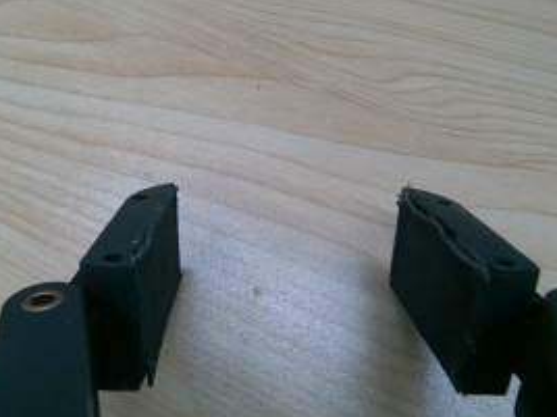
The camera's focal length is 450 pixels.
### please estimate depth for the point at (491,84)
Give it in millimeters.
Roughly 156 millimeters.

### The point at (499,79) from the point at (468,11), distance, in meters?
Approximately 0.041 meters.

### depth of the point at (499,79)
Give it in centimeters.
Estimated at 15.7 centimeters.

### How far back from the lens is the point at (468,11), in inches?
I'd say 7.1 inches.

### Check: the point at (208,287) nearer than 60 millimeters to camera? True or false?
False.

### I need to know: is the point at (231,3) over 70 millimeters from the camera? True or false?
True.

